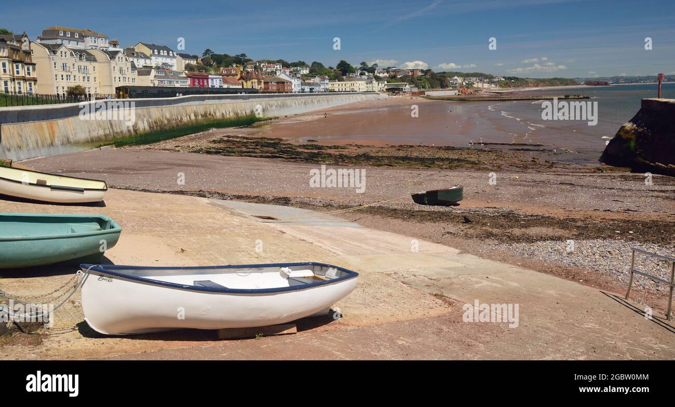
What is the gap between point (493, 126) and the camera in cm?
5972

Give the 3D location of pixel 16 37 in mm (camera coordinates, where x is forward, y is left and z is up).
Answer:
(63969, 37855, 19617)

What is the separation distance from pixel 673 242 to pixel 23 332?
53.5ft

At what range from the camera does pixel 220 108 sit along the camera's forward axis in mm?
60812

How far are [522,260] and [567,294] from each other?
9.84 feet

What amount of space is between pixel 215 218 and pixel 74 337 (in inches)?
368

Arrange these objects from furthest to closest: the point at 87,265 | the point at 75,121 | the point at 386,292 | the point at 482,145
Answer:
1. the point at 482,145
2. the point at 75,121
3. the point at 386,292
4. the point at 87,265

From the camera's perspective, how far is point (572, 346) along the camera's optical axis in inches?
343

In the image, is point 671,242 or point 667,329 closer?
point 667,329

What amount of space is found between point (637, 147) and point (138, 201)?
2873cm

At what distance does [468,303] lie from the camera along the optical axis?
35.2ft

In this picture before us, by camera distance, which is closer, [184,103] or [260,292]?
[260,292]

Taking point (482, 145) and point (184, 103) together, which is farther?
point (184, 103)

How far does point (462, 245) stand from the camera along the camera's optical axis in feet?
52.7

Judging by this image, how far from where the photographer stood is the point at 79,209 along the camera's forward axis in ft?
49.8

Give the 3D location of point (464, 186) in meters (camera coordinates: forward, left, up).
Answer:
(24.97, -5.85, 0.77)

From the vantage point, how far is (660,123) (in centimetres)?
3238

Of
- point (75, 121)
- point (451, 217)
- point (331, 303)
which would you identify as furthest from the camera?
point (75, 121)

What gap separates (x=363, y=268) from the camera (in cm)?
1278

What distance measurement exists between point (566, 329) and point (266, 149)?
31.4 meters

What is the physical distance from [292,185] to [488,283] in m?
14.3

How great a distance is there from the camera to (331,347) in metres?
7.94

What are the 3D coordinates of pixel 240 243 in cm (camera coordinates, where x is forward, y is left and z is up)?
(1383, 247, -102)
